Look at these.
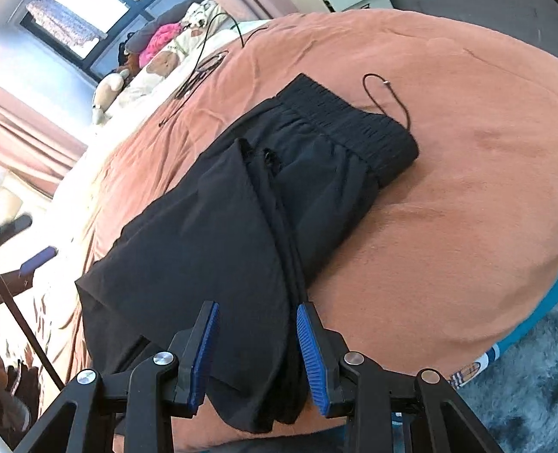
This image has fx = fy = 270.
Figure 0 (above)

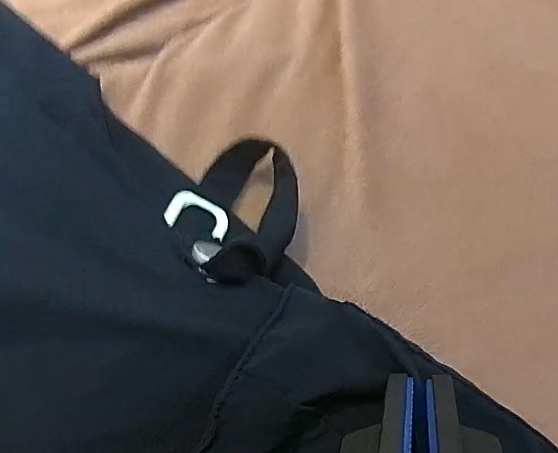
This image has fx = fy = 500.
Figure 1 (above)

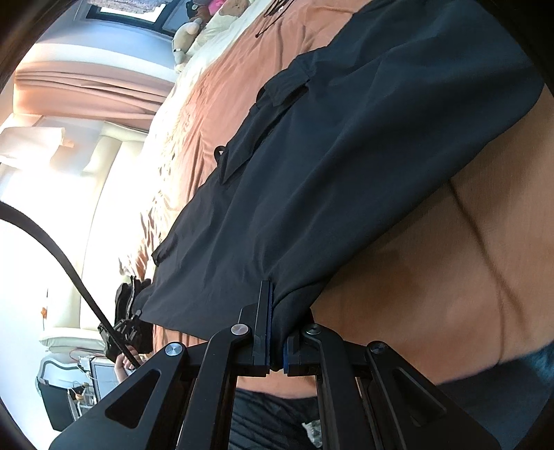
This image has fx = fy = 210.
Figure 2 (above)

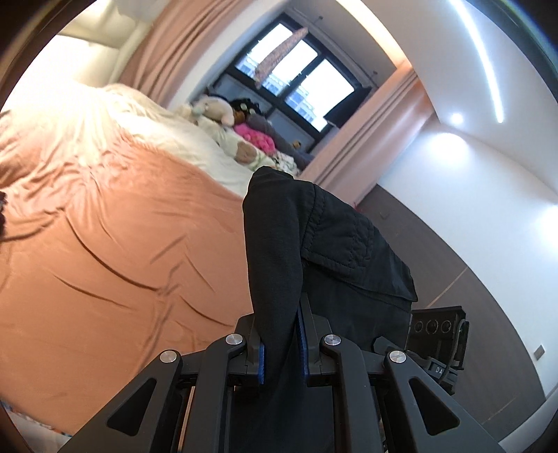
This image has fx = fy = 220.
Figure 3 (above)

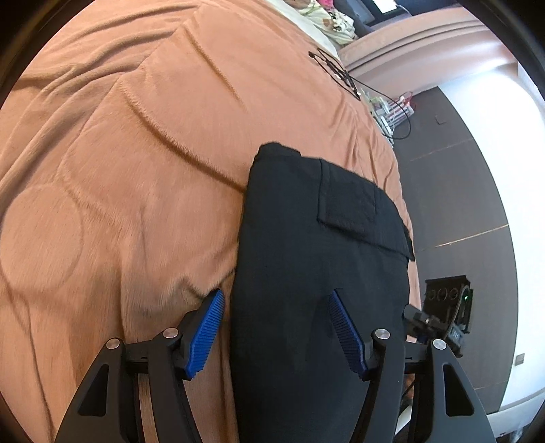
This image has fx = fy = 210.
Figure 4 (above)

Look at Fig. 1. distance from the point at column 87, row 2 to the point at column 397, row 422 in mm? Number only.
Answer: 339
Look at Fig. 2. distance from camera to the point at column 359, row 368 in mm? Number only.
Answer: 64
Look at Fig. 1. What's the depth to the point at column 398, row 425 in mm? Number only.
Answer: 94
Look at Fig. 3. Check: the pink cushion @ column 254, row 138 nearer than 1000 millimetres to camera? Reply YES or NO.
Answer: NO
